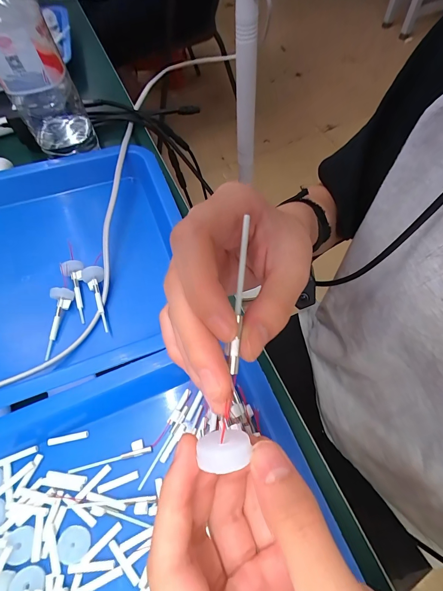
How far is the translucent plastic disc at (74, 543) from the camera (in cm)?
21.5
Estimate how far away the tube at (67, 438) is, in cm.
24.9
